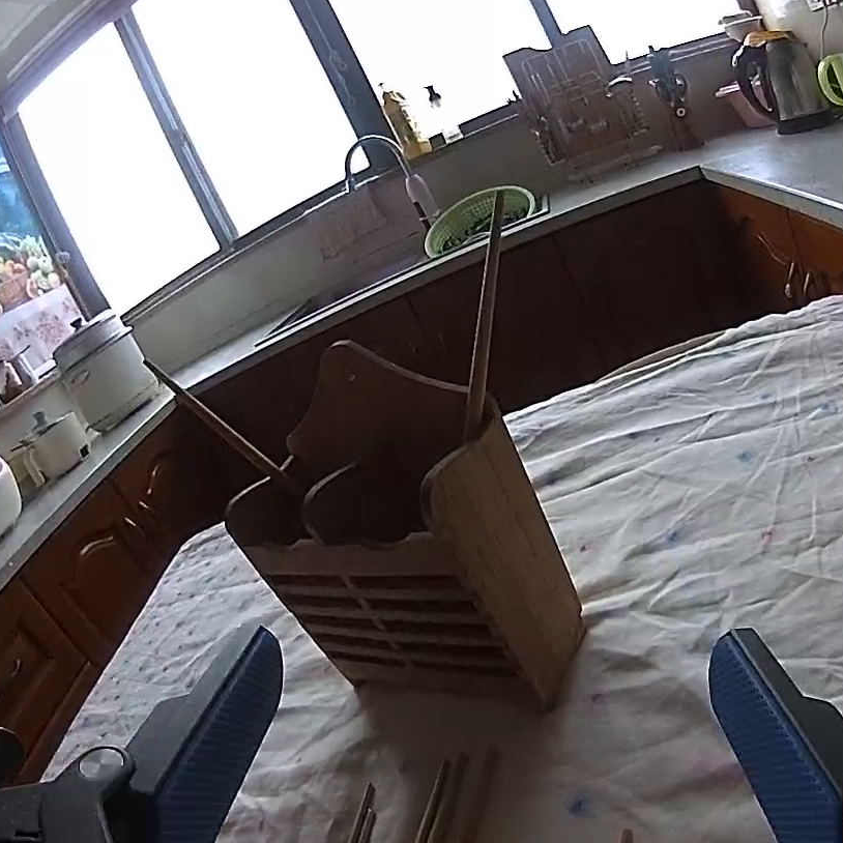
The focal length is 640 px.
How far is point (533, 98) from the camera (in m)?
1.492
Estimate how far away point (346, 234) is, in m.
1.852
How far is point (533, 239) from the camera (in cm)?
130.7
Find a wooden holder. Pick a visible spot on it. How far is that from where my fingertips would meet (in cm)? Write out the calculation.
Where the fingertips would meet: at (496, 636), depth ≈ 12.9 cm
Wooden holder: at (416, 560), depth ≈ 26.4 cm
Forward = object depth - fingertip depth = 26.4 - 12.9 = 13.5 cm
Right of the fingertips ≈ -3.2 cm
Down from the fingertips ≈ 0.5 cm
Straight-line distance = √(forward² + right² + down²) = √(13.5² + (-3.2)² + 0.5²) = 13.9 cm
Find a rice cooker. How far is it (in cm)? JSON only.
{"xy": [100, 359], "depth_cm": 156.1}
